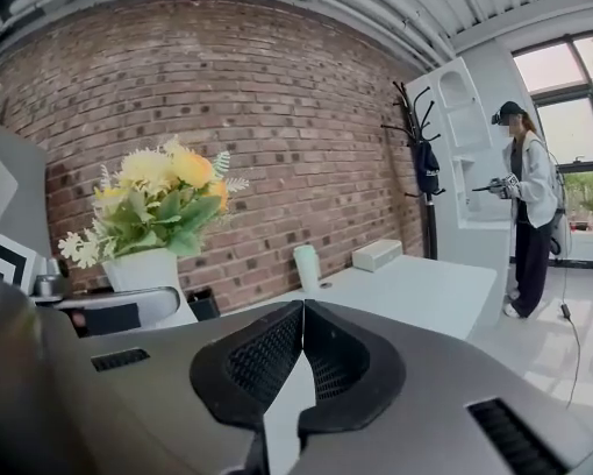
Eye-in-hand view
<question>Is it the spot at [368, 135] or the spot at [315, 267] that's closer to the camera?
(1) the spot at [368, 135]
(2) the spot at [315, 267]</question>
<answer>2</answer>
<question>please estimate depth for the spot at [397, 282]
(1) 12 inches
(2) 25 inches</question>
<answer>2</answer>
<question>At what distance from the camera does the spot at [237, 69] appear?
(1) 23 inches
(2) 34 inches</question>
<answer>1</answer>
